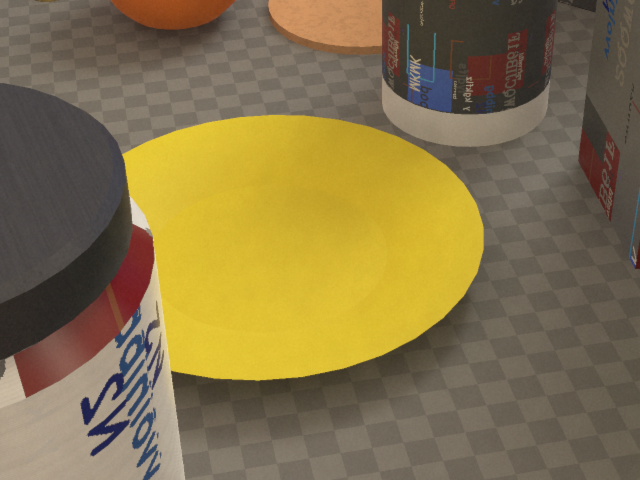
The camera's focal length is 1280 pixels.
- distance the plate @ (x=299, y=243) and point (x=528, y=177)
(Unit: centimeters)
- 9.7 centimeters
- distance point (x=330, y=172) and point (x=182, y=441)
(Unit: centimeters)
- 13.7 centimeters
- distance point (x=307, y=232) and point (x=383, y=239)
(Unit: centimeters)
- 2.7 centimeters
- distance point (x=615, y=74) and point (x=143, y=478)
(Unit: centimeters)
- 25.9 centimeters
